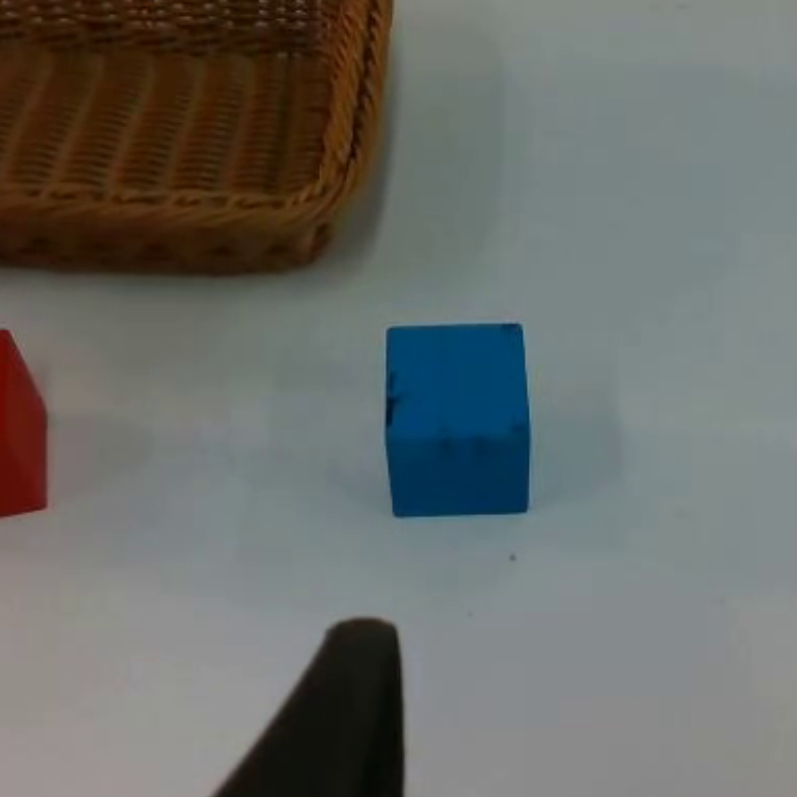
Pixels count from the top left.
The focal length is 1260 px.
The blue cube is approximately 47 mm in width.
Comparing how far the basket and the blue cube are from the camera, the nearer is the blue cube.
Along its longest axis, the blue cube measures 67 mm.
